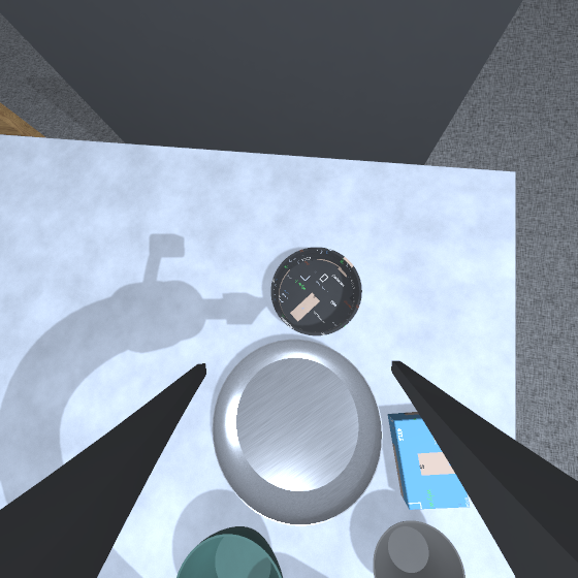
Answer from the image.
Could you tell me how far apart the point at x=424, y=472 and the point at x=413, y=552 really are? 3.4 inches.
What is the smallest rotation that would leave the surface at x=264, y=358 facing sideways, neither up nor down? 62°.
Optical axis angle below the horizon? 77°.
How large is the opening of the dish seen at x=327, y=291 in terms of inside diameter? 4.0 inches.
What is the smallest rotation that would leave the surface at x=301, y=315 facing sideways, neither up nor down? 90°.
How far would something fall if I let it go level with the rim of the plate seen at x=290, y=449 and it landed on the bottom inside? 0.7 inches.
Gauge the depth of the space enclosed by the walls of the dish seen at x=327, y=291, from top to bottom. 1.2 inches.
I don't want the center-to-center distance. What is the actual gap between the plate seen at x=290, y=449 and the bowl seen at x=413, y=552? 1.2 inches.
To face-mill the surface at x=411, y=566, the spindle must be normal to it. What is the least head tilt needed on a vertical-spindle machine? 0°.
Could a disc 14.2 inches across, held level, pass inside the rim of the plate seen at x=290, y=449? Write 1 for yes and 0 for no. 0
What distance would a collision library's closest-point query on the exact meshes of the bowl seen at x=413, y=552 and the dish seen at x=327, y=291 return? 7.4 inches.
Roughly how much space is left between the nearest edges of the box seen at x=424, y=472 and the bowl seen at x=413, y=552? 0.3 inches.
